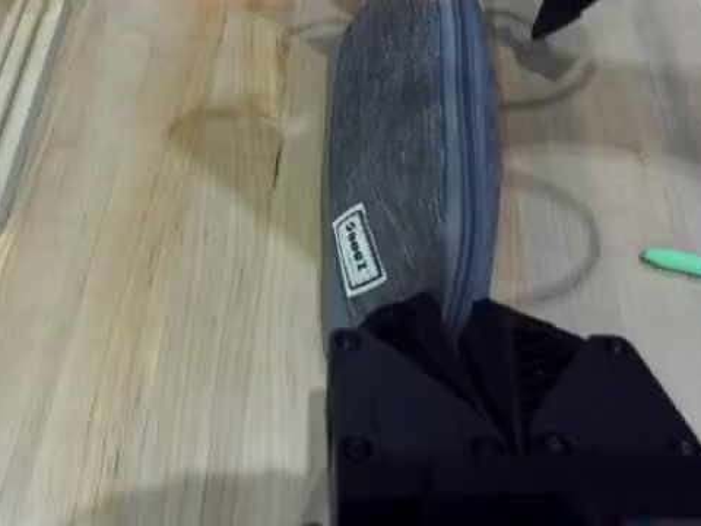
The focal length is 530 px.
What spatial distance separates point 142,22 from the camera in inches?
13.87

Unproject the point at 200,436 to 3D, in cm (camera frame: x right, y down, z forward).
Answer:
(-6.8, 7.8, 23.6)

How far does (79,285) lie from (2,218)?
0.06 metres

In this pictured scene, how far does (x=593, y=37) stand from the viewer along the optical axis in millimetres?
364

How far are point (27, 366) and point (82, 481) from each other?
0.207 ft

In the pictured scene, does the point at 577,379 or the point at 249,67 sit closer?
the point at 577,379

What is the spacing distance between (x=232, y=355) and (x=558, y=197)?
0.20 metres

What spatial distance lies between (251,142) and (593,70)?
0.22m

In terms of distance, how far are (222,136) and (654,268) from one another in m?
0.25

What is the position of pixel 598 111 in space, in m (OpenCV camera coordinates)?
(0.150, -0.092, 0.335)

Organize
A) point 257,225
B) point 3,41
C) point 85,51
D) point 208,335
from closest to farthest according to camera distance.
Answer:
point 208,335 < point 257,225 < point 3,41 < point 85,51

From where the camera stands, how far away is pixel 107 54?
13.30 inches

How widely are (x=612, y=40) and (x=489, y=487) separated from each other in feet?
1.19

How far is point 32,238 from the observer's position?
276 millimetres

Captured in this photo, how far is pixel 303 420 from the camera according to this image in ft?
0.80

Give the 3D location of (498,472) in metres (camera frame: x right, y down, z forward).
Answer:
(0.025, 0.036, 0.093)

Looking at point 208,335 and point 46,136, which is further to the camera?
point 46,136

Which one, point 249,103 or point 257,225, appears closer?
point 257,225

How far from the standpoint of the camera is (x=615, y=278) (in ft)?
0.93

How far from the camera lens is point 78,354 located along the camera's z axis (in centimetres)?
25.0

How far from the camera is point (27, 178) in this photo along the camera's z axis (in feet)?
0.96

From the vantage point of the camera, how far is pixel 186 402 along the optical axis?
0.24 metres

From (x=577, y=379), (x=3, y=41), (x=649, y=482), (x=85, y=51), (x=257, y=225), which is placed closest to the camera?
(x=649, y=482)
